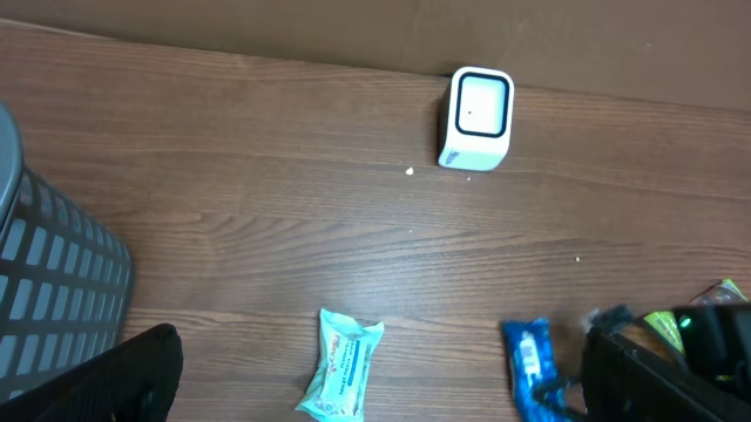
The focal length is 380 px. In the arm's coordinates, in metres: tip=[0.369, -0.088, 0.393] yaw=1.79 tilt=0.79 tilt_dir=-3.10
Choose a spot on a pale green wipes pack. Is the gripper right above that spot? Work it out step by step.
Pale green wipes pack: pixel (332, 402)
Going straight down, the gripper lands at: (320, 338)
Error right in the image ≈ 0.016 m
Error up in the image ≈ -0.067 m
Image right, in the arm's axes = (cos(yaw), sin(yaw)) = (cos(1.79), sin(1.79)) = (-0.217, 0.976)
Image up, in the arm's axes = (-sin(yaw), cos(yaw)) = (-0.976, -0.217)
Move = error right * image right + error up * image up = 0.016 * (-0.217, 0.976) + (-0.067) * (-0.976, -0.217) = (0.062, 0.030) m
Goal = tip + move = (0.369, -0.088) + (0.062, 0.030) = (0.431, -0.058) m
Length of the move = sqrt(0.062^2 + 0.030^2) = 0.069 m
Lined up (within 0.02 m)? 0.069 >= 0.02, so no
